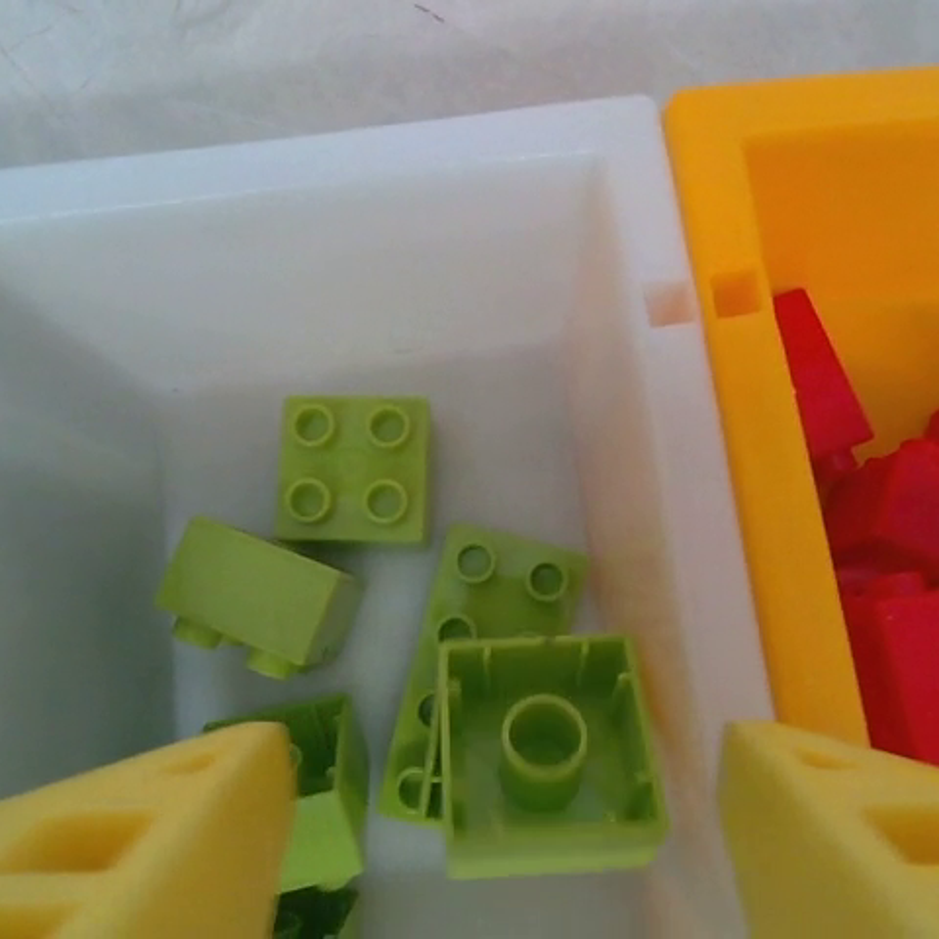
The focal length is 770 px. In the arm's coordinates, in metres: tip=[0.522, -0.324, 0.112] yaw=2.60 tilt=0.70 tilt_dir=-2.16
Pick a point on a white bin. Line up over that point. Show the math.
White bin: at (102, 327)
Where the gripper would land: (495, 739)
Offset right in the picture: about -0.074 m
Offset up in the picture: about 0.075 m
Picture right, in the arm's axes = (cos(yaw), sin(yaw)) = (cos(2.60), sin(2.60)) = (-0.857, 0.516)
Picture up, in the arm's axes = (-sin(yaw), cos(yaw)) = (-0.516, -0.857)
Move = offset right * picture right + offset up * picture up = -0.074 * (-0.857, 0.516) + 0.075 * (-0.516, -0.857) = (0.025, -0.102) m
Goal = tip + move = (0.522, -0.324) + (0.025, -0.102) = (0.547, -0.426) m
Length of the move = sqrt(0.025^2 + (-0.102)^2) = 0.105 m
Lined up already (within 0.02 m)? 0.105 >= 0.02, so no
